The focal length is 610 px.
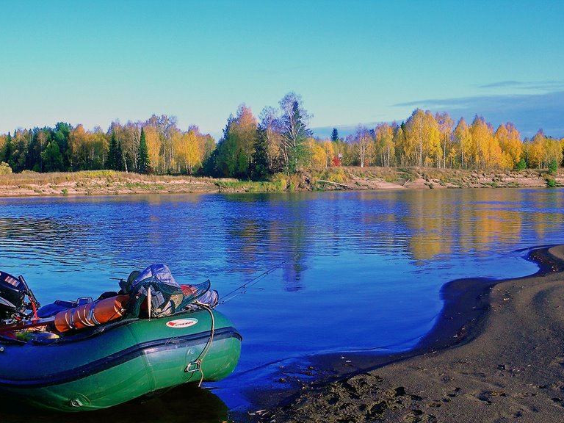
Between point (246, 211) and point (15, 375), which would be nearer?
point (15, 375)

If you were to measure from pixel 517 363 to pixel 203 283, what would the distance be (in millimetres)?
4218

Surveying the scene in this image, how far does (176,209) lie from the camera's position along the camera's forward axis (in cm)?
4459

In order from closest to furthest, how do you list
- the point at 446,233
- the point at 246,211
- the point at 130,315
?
the point at 130,315
the point at 446,233
the point at 246,211

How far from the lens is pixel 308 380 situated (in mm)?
7798

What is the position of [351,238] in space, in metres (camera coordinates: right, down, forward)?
(2.79, 1.08, 24.39)

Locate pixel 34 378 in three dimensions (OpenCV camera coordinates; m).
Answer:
(-2.83, 1.92, 6.99)

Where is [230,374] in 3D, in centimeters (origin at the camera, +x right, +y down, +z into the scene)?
(-70, 224, 831)

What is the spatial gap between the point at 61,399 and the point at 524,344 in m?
6.27

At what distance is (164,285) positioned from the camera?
7.24 meters

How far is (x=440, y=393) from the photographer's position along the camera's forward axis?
6848 mm

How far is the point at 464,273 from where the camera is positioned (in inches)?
616

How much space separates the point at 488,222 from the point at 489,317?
20.9 m

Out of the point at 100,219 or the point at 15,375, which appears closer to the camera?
the point at 15,375

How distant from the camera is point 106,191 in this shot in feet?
258

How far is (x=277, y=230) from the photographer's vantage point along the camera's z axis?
92.1 ft

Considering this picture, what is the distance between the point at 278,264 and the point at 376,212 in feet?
71.6

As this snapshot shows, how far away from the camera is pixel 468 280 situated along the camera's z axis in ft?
47.3

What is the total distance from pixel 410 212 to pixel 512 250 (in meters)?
18.6

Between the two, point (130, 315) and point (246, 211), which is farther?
point (246, 211)

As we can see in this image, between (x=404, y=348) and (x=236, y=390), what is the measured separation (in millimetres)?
2875

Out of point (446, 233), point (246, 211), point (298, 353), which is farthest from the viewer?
point (246, 211)

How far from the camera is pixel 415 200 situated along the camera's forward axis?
5468cm
